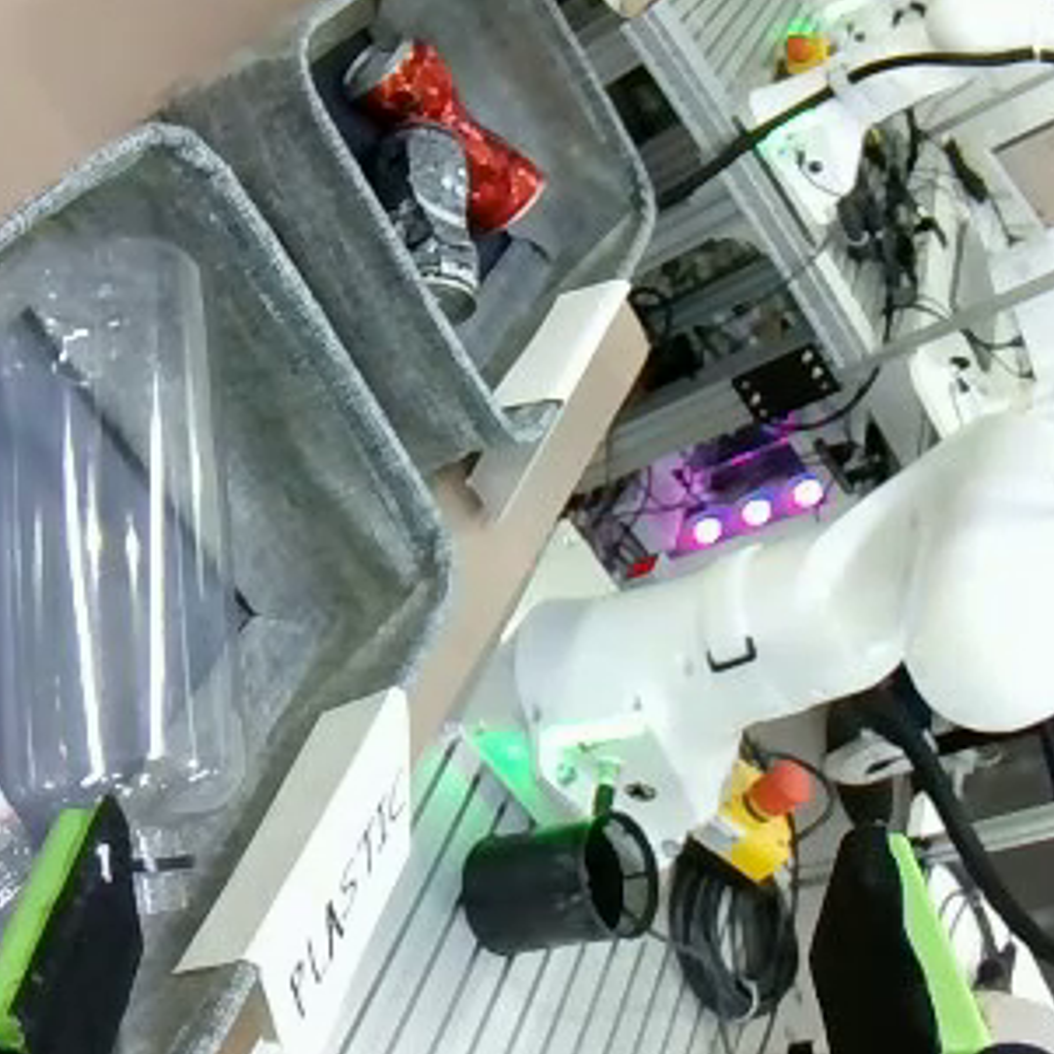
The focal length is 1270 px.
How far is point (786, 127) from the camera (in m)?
1.333
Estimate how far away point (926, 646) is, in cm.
65.0
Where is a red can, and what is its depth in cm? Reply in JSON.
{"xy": [407, 85], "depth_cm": 60.7}
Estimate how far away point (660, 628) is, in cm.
78.4
